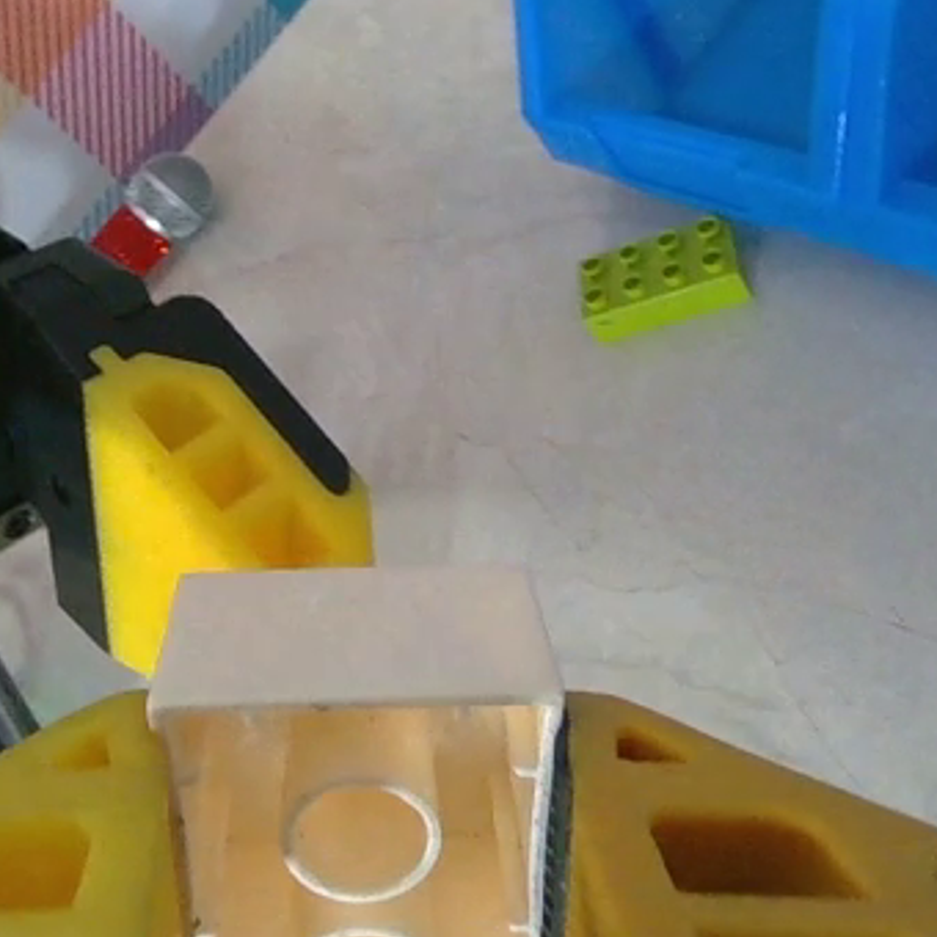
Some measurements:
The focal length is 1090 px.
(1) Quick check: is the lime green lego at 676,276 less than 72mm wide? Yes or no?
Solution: yes
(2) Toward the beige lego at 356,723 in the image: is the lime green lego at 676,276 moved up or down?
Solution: down
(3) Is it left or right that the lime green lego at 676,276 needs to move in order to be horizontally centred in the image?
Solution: left
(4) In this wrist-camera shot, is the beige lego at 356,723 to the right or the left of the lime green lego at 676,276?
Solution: left
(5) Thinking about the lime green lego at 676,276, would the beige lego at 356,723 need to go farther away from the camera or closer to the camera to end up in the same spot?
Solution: farther
